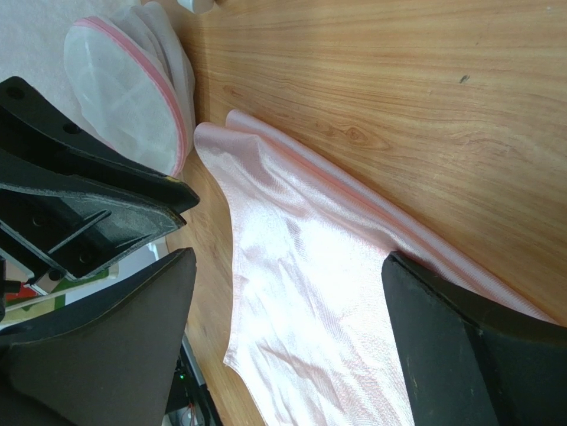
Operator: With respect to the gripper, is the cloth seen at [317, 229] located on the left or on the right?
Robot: right
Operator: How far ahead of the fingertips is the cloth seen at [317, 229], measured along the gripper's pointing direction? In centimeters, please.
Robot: 3.8
